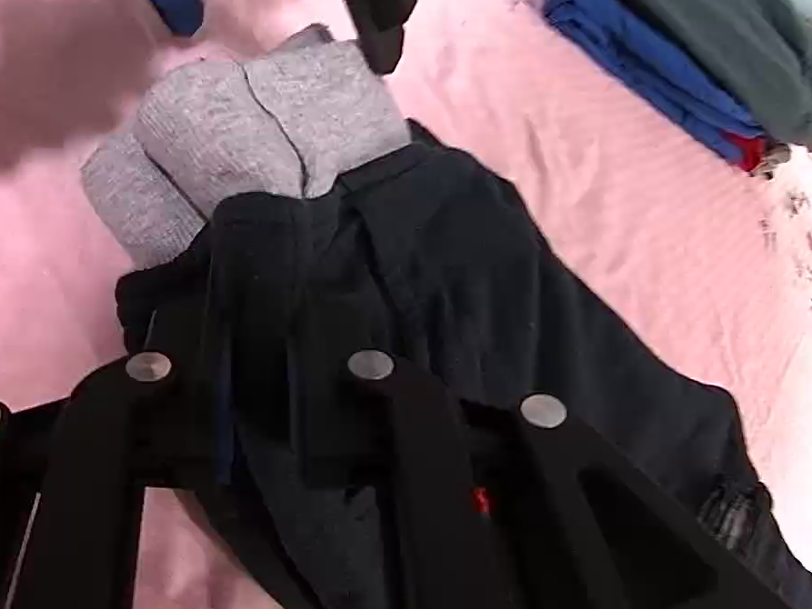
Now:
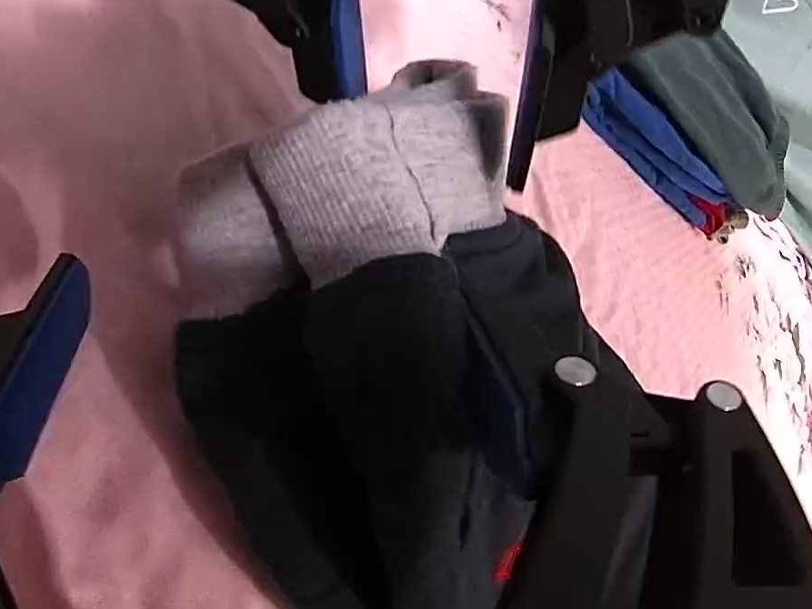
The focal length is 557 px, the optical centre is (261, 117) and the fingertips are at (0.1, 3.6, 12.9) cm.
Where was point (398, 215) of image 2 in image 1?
[241, 159]
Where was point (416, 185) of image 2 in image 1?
[278, 128]
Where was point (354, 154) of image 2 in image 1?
[192, 110]
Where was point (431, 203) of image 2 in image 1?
[303, 143]
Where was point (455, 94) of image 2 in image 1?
[309, 41]
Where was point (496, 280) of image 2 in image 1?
[400, 219]
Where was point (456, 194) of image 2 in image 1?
[335, 132]
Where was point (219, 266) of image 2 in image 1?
[138, 225]
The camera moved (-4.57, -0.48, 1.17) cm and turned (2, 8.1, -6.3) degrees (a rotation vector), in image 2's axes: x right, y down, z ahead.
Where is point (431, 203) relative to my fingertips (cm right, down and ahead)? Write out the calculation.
Same point in image 1: (303, 143)
Lens distortion: small
Corrected for the turn = (303, 143) rotated by (-2, -8.1, 6.3) degrees = (220, 163)
Disparity in x = 220 − 431 = -211 px
Pixels from centre = 220 − 261 = -41 px
Depth = (focal length × move right − pixels from centre × move ahead) / disparity = (557 × (-4.57) − (-41) × 1.17) / (-211) = (-2545.49 − (-47.97)) / (-211) = -2497.52 / (-211) = 11.8 cm
Right of the camera ≈ 3.8 cm
Down from the camera ≈ 1.9 cm
From the fingertips = (right, down, depth) − fingertips = (3.8, 1.9, 11.8) − (0.1, 3.6, 12.9) = (3.7, -1.7, -1.1) cm
If I closed now, would that point be between the fingertips? no
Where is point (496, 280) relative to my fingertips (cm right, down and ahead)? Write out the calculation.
Same point in image 1: (400, 219)
Lens distortion: too large to triangulate
Depth by eye ≈ 13.4 cm
Right of the camera ≈ 6.2 cm
Down from the camera ≈ 4.3 cm
From the fingertips = (right, down, depth) − fingertips = (6.2, 4.3, 13.4) − (0.1, 3.6, 12.9) = (6.1, 0.7, 0.5) cm
If I closed now, would that point be between the fingertips? no
